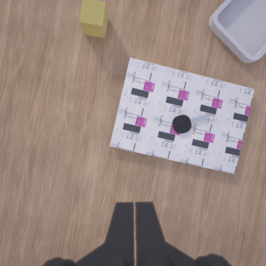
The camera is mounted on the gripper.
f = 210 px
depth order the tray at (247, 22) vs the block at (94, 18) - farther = the tray
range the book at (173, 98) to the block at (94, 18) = 15.1 cm
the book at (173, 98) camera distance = 30.9 cm
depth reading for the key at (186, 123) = 30.7 cm
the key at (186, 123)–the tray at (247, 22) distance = 18.2 cm
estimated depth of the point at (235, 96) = 31.3 cm
